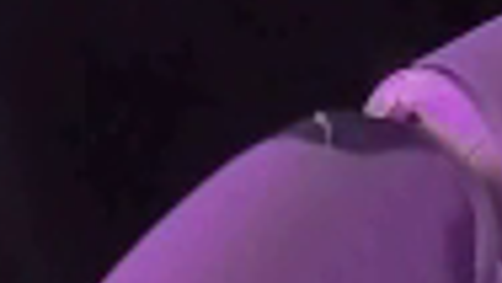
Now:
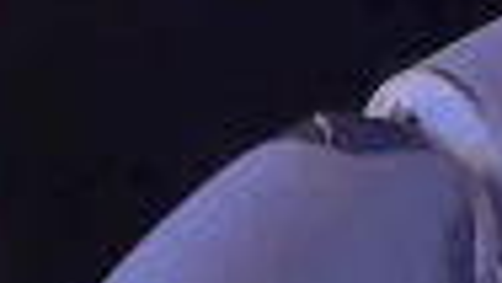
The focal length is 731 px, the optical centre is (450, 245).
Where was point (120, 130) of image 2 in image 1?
[156, 56]
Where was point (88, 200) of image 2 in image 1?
[126, 125]
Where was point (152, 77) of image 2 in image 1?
[186, 2]
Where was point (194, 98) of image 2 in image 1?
[230, 20]
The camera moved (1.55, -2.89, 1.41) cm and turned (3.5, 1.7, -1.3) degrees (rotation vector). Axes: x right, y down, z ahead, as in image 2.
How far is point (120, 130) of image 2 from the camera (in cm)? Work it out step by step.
Match in image 1: (156, 56)
Lens distortion: too large to triangulate
Estimated depth ≈ 74.0 cm
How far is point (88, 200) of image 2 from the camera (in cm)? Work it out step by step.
Match in image 1: (126, 125)
Lens distortion: too large to triangulate
Estimated depth ≈ 72.9 cm
